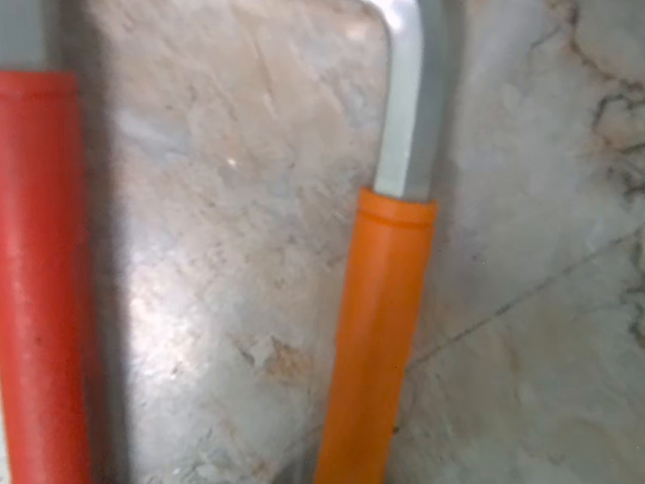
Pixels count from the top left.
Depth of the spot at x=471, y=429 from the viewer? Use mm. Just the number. 94
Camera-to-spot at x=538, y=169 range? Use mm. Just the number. 84
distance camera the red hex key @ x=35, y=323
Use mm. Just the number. 76
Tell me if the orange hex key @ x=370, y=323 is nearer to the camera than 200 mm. yes
